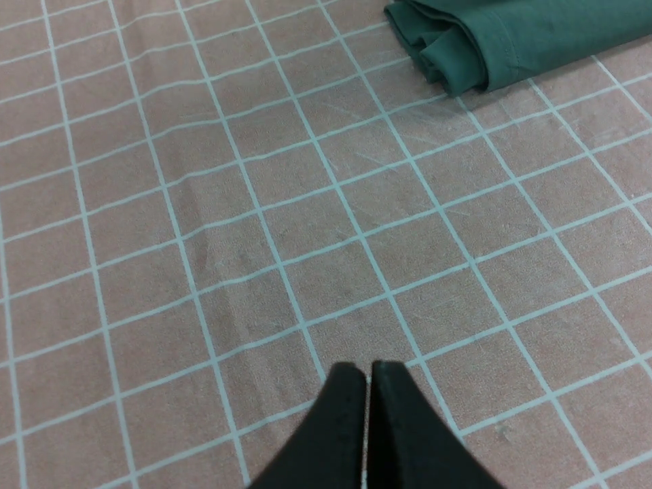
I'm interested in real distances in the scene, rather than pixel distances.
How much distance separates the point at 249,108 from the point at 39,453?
0.761ft

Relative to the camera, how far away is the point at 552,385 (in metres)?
0.29

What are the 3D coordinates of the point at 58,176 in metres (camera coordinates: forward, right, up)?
(0.387, -0.164, 0.042)

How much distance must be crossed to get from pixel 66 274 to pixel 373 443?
287mm

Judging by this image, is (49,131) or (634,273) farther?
(49,131)

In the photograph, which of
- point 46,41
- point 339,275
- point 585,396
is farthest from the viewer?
point 46,41

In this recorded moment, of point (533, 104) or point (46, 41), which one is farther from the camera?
point (46, 41)

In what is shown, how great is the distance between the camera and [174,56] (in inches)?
17.21

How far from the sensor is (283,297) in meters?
0.33

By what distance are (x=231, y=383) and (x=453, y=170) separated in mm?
174

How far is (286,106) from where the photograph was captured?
40.1 centimetres

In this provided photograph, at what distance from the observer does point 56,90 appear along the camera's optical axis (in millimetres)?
430

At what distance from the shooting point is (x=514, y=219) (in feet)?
1.10

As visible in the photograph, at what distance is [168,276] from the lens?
0.34 meters

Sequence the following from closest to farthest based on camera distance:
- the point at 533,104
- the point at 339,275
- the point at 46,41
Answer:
the point at 339,275 < the point at 533,104 < the point at 46,41

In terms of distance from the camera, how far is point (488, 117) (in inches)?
14.89

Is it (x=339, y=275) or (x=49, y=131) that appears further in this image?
(x=49, y=131)

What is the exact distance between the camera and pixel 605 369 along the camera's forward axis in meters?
0.29

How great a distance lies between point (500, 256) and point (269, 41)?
0.23 m

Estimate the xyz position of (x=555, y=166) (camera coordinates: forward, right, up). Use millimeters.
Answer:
(354, 134, 46)

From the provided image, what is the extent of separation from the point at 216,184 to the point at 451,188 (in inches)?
5.50

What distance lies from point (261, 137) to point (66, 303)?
149mm

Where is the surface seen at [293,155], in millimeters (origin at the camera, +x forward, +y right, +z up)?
(378, -20, 54)
